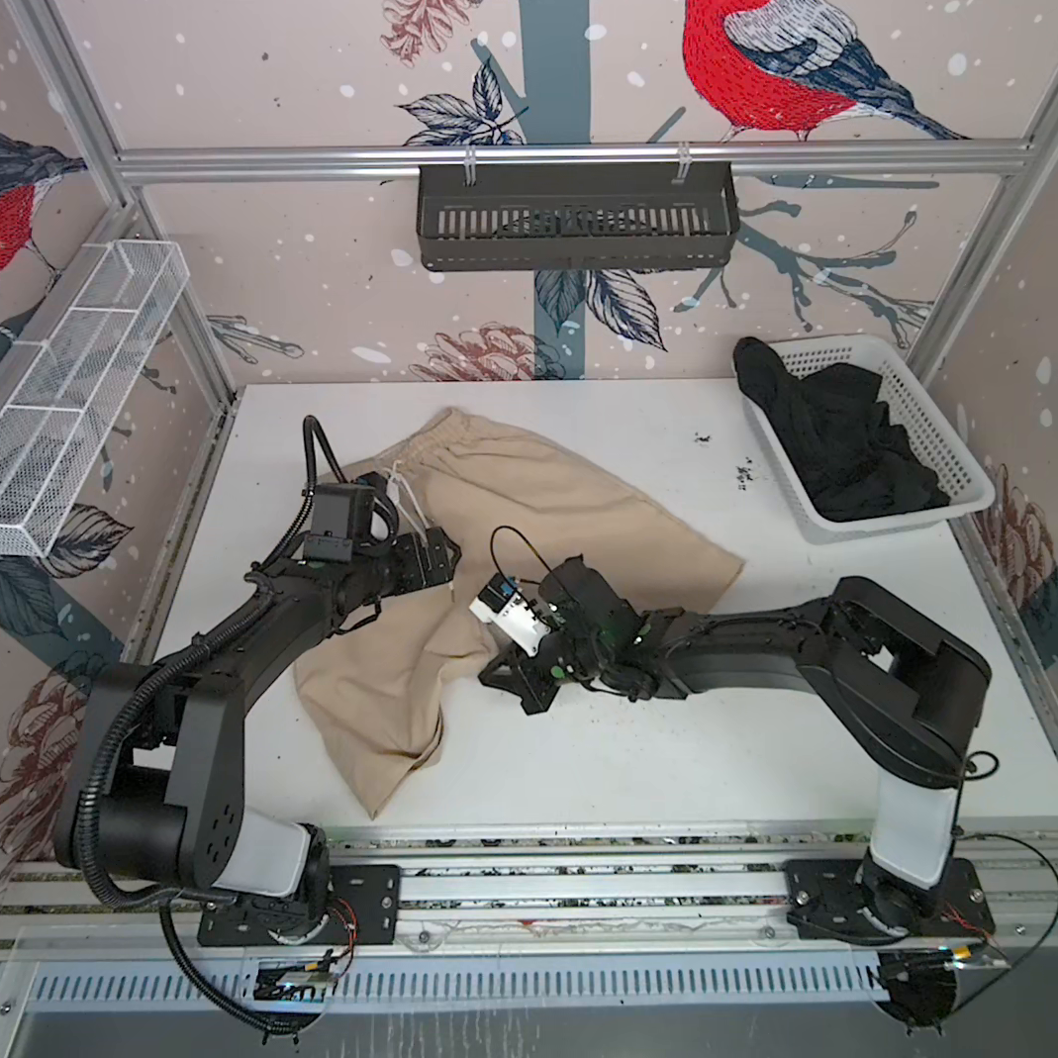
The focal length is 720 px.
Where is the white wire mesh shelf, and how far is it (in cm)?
(86, 338), 85.9 cm
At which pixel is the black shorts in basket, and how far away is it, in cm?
(834, 424), 110.0 cm
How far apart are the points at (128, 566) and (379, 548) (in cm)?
43.8
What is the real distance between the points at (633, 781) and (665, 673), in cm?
25.8
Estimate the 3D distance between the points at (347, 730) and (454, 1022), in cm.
29.9
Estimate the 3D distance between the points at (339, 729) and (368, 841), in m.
0.124
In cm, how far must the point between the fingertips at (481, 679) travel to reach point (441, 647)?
6.2
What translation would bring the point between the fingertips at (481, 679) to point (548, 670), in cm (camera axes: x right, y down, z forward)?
7.9, -3.6, -8.2
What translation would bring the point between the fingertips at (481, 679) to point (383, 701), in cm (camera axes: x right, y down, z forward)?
-11.9, 2.8, 0.6
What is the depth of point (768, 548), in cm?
102.4
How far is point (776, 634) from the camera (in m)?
0.559
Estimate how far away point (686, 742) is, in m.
0.857
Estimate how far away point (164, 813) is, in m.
0.434
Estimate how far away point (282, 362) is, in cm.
122.5
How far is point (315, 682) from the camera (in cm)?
87.2
